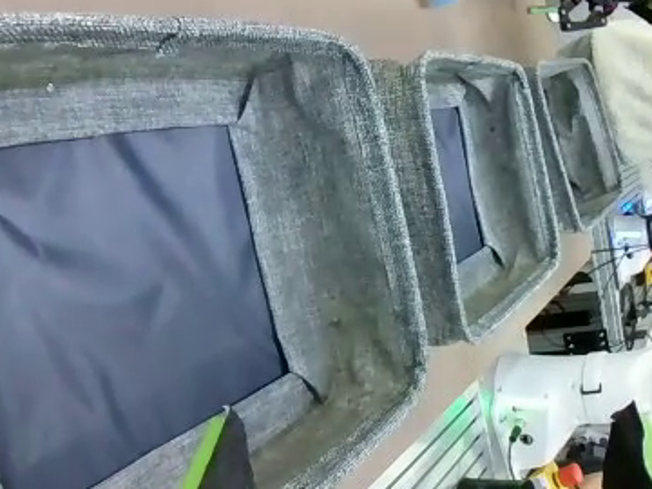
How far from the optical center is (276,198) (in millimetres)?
416

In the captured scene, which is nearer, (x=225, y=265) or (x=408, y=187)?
(x=225, y=265)

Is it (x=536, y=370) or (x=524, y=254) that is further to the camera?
(x=536, y=370)

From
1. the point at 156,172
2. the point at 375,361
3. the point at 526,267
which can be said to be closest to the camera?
the point at 156,172

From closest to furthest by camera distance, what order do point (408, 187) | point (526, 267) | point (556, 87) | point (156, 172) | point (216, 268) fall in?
point (156, 172)
point (216, 268)
point (408, 187)
point (526, 267)
point (556, 87)

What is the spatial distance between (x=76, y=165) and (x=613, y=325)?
2.010m

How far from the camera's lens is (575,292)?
2174 mm

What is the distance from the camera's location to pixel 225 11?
41.2 cm

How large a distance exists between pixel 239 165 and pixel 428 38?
0.341 meters

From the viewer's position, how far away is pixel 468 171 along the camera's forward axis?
0.679 m

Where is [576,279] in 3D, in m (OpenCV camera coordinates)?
(0.873, 0.122, 2.174)

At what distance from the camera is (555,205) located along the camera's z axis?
68.1cm

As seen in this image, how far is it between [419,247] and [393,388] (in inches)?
4.42

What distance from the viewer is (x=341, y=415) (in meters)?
0.390

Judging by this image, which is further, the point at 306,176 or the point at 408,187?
the point at 408,187

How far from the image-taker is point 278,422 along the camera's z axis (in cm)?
39.1

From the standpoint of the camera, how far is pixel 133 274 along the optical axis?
12.88 inches

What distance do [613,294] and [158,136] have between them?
6.325 feet

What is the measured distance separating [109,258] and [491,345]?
484 mm

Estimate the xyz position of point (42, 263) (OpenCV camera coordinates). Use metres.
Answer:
(-0.131, 0.008, 0.285)

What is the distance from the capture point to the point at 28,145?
0.282 metres

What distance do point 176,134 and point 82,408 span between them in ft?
0.518

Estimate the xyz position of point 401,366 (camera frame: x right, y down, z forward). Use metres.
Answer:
(0.046, 0.075, 0.399)
